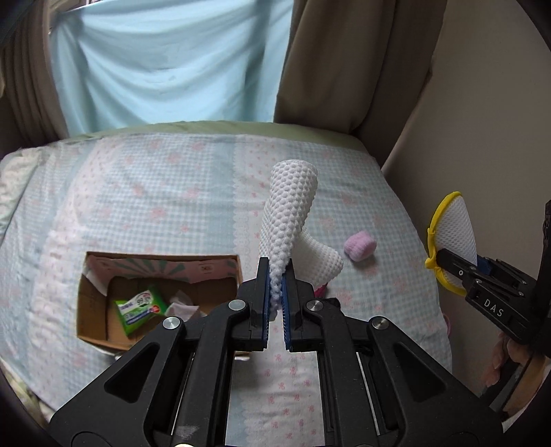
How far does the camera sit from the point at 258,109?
0.965m

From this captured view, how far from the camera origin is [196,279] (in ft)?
1.268

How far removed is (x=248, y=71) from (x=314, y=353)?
1047 millimetres

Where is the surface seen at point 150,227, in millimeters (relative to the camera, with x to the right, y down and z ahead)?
(-307, 43, 454)

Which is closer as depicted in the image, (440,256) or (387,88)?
(440,256)

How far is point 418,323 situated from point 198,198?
654mm

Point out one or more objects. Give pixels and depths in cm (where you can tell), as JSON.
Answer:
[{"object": "small pink ball", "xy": [360, 246], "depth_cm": 45.5}, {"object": "white waffle-textured cloth", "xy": [291, 206], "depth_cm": 12.1}, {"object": "bed", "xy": [155, 179], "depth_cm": 54.4}, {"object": "open cardboard box", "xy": [93, 309]}, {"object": "green packet", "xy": [139, 309], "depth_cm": 30.6}]

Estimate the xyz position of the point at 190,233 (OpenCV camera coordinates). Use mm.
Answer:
(-201, 55, 468)

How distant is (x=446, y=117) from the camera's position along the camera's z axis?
1.757 ft

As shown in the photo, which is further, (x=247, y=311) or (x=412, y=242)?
(x=412, y=242)

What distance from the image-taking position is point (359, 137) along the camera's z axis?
2.893 feet

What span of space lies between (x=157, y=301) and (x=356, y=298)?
42.0cm

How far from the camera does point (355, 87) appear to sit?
26.29 inches

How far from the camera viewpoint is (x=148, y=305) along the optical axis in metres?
0.317

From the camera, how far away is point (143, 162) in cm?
57.6

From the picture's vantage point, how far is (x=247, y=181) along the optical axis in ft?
1.924

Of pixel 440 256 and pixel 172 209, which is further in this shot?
pixel 172 209

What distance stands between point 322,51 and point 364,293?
0.767m
